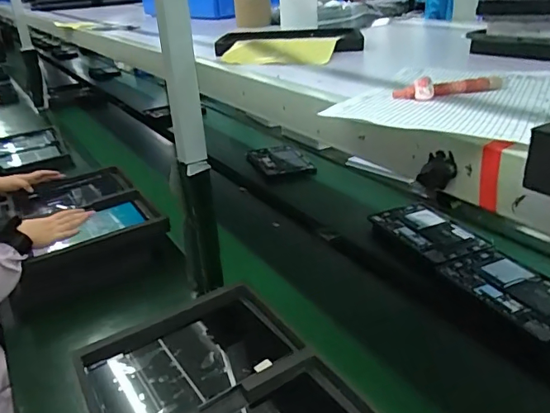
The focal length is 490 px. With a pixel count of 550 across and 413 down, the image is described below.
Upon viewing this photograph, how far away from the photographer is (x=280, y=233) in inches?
51.14

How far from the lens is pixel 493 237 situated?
3.841ft

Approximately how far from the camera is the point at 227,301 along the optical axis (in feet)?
2.70

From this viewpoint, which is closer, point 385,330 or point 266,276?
point 385,330

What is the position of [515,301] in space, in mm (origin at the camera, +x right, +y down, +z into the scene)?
(451, 179, 920)

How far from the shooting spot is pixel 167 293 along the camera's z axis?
104.1 cm

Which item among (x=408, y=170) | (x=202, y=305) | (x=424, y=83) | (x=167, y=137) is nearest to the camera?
(x=408, y=170)

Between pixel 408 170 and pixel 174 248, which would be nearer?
pixel 408 170

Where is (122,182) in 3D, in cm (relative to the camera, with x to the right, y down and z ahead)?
(-44.6, -6.9, 143.9)

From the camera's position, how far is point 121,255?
3.525 feet

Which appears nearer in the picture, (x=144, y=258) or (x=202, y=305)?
(x=202, y=305)

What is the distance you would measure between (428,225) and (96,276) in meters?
0.79

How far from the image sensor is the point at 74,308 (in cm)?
103.8

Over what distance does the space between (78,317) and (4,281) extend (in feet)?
0.53

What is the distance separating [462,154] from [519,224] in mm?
908

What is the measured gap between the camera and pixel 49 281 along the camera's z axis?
102.6 cm

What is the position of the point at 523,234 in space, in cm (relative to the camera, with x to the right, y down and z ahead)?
(59.6, 6.8, 118.0)

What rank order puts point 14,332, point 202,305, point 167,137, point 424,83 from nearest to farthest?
point 424,83 → point 202,305 → point 14,332 → point 167,137

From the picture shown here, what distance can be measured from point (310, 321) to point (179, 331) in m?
0.30

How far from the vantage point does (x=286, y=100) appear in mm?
573

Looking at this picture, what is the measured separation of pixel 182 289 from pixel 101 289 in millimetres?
182

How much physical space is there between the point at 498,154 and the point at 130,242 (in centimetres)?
85.7

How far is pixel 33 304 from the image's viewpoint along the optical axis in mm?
1025
